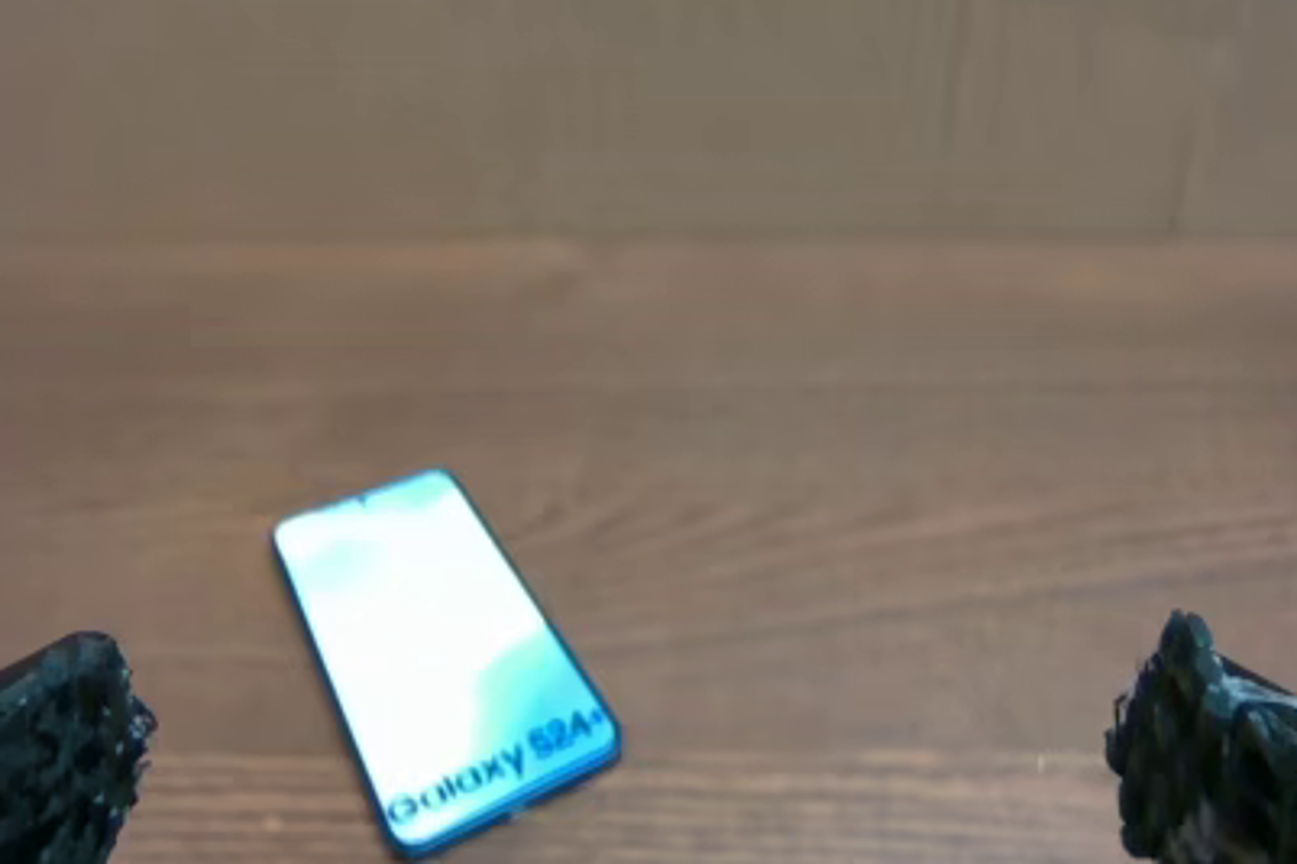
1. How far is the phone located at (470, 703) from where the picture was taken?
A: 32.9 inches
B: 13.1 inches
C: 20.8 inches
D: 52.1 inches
B
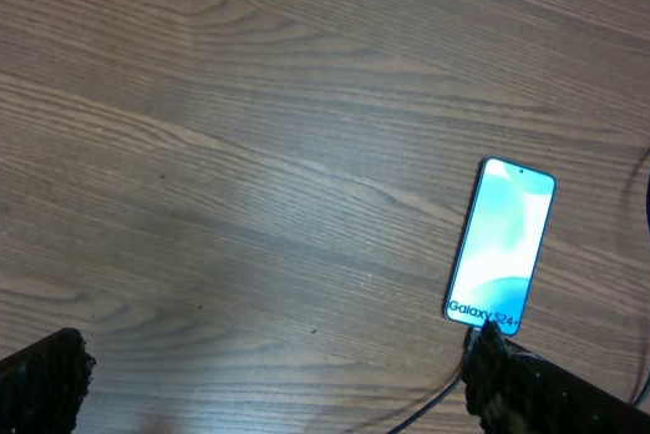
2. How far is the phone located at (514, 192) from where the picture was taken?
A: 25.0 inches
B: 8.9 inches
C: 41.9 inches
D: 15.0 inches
D
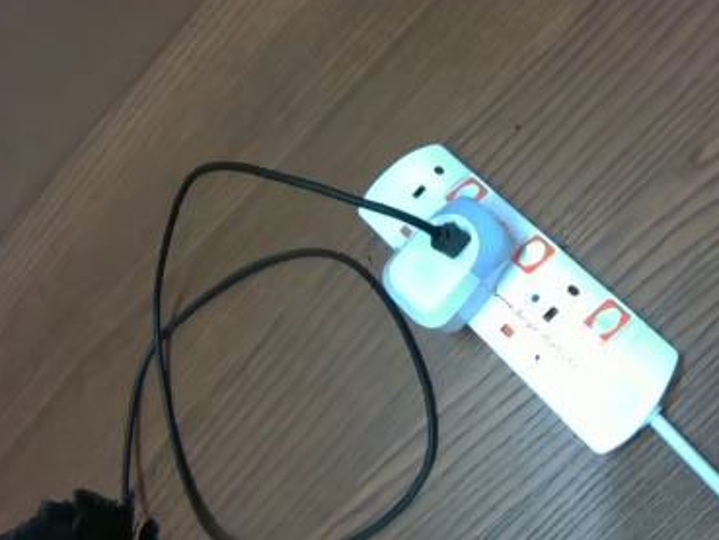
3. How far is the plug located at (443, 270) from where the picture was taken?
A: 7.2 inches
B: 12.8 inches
B
